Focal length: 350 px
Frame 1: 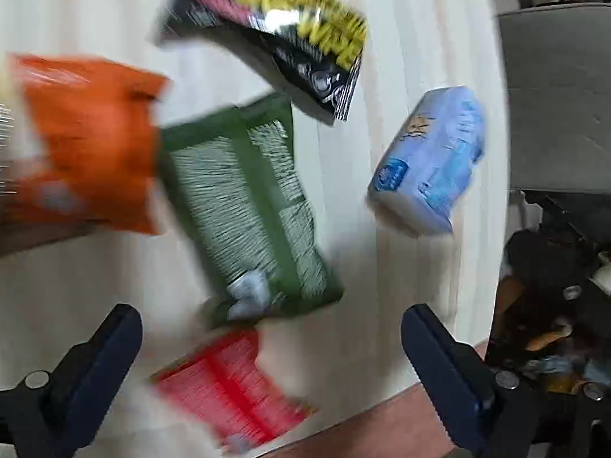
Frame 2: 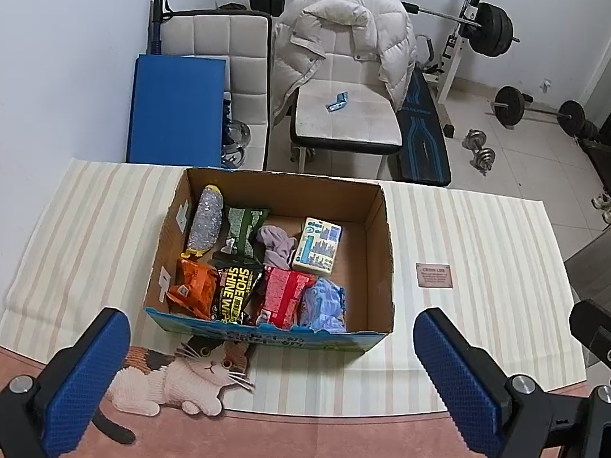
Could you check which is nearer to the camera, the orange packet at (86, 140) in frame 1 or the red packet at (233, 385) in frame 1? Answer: orange packet
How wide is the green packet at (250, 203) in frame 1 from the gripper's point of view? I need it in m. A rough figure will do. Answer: 0.06
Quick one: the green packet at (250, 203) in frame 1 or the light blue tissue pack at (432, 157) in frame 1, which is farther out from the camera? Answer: light blue tissue pack
